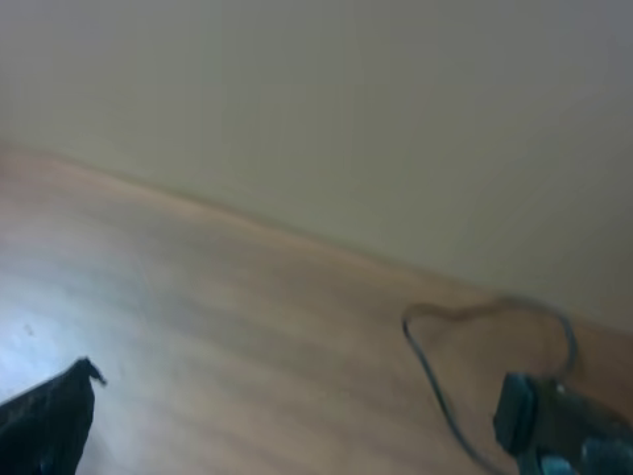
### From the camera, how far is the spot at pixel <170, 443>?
The camera is separated from the spot at pixel <170, 443> by 44.6 centimeters.

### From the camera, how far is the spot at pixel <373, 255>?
The camera is separated from the spot at pixel <373, 255> by 67.3 centimeters.

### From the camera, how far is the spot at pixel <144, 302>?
The camera is separated from the spot at pixel <144, 302> by 56.9 centimeters.

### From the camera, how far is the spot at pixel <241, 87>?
The camera is separated from the spot at pixel <241, 87> by 56.0 centimeters.

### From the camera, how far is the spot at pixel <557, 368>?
The camera is separated from the spot at pixel <557, 368> by 56.7 centimeters.

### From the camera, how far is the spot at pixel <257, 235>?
The camera is separated from the spot at pixel <257, 235> by 68.5 centimeters.

